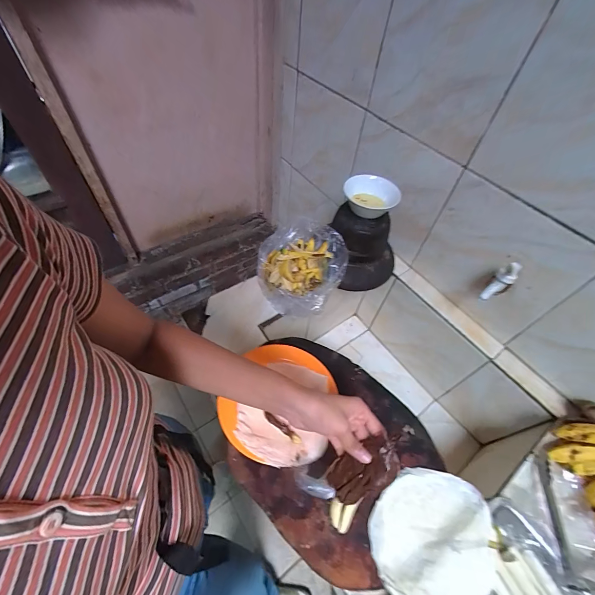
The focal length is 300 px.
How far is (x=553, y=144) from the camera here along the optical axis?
1.598 ft

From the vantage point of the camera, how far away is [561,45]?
17.38 inches

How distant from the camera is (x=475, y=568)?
44.6 centimetres

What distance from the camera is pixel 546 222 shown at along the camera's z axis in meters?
0.537

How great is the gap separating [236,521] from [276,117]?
1395 mm

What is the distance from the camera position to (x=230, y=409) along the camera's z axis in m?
0.513

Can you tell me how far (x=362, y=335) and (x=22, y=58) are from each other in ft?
3.523

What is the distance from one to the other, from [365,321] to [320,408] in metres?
0.701

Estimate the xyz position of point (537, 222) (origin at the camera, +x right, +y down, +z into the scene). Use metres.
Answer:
(0.437, -0.137, 0.546)

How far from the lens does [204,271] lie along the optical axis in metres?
1.304

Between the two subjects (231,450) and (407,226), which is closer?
(231,450)

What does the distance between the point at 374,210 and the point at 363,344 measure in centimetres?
47.6

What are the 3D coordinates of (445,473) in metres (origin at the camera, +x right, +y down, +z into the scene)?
(0.257, 0.304, 0.520)

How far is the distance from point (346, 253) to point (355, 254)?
0.031 meters

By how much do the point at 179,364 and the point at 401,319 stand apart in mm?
687

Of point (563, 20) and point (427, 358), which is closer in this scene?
point (563, 20)

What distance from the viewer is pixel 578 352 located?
1.941 feet

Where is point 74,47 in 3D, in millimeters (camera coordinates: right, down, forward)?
(-509, -570, 684)

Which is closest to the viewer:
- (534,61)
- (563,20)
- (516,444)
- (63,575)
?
(63,575)

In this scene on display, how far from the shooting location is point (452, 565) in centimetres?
43.5

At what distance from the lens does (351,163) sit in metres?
0.839

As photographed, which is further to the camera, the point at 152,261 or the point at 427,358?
the point at 152,261

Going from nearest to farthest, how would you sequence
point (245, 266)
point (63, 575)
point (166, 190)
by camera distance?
point (63, 575), point (166, 190), point (245, 266)
